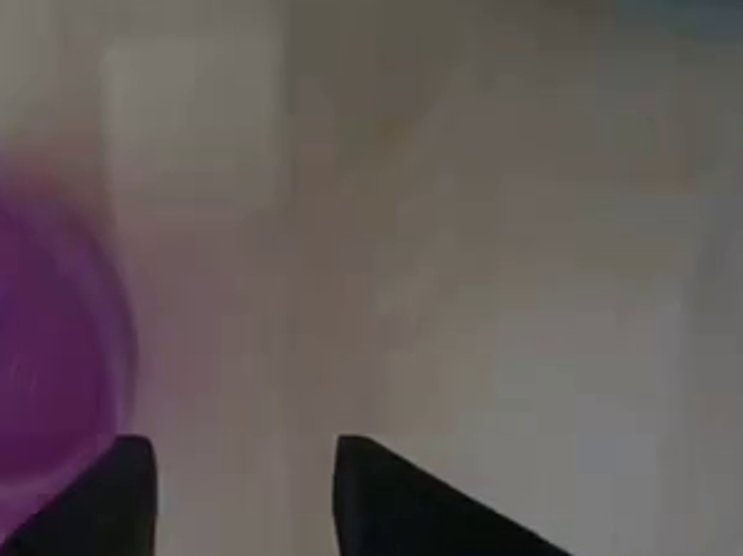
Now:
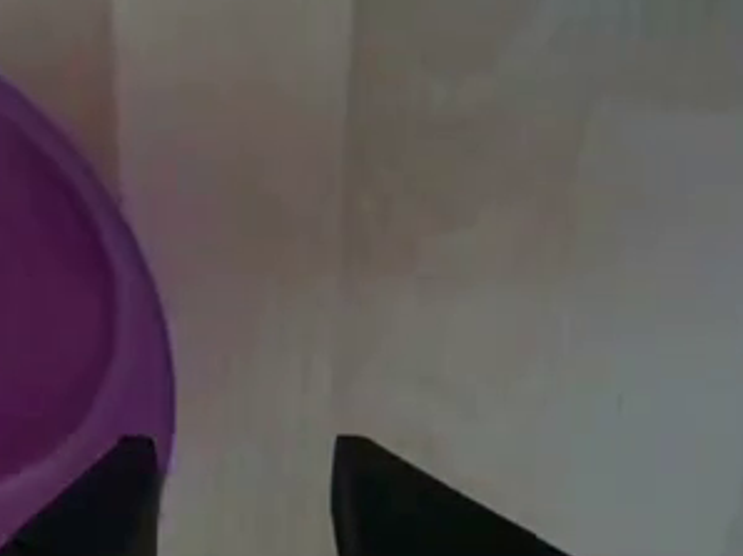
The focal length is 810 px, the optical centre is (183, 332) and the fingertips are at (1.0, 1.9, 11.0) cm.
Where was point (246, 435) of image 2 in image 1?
[231, 455]
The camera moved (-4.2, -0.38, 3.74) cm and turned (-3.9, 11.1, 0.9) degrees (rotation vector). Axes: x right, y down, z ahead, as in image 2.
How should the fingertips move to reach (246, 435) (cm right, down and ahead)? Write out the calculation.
Match in image 1: (231, 455)
Lens distortion: small
Corrected for the turn = (231, 455) rotated by (3.9, -11.1, -0.9) degrees = (75, 400)
Parallax in x = 75 − 246 = -171 px
Pixels from centre = 75 − 183 = -108 px
Depth = (focal length × move right − pixels from centre × move ahead) / parallax = (810 × (-4.2) − (-108) × 3.74) / (-171) = (-3402 − (-403.92)) / (-171) = -2998.08 / (-171) = 17.5 cm
Right of the camera = (x − centre x) × depth / focal length = (246 − 183) × 17.5 / 810 = 1.4 cm
Down from the camera = (y − centre y) × depth / focal length = (435 − 332) × 17.5 / 810 = 2.2 cm
From the fingertips = (right, down, depth) − fingertips = (1.4, 2.2, 17.5) − (1.0, 1.9, 11.0) = (0.4, 0.3, 6.5) cm
Would the fingertips close on that exact spot? no
